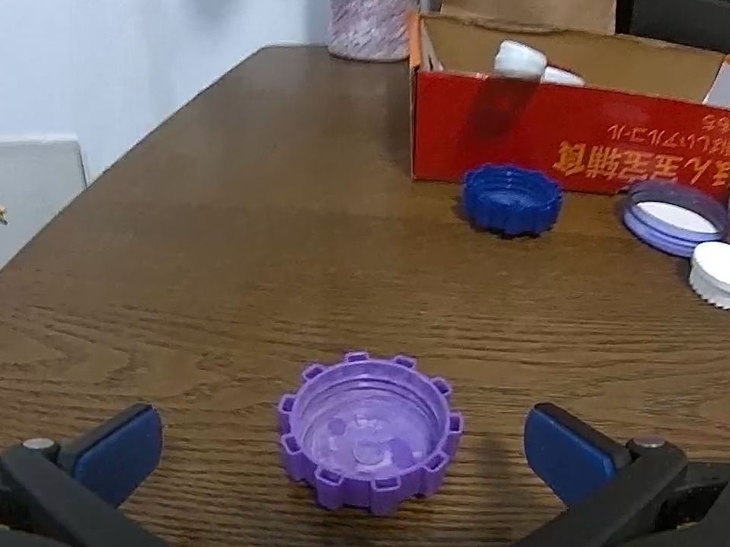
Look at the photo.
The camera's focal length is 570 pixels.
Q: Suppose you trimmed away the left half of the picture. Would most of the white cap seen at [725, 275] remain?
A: yes
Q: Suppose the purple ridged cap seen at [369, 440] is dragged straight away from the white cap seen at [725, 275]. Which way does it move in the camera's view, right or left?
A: left
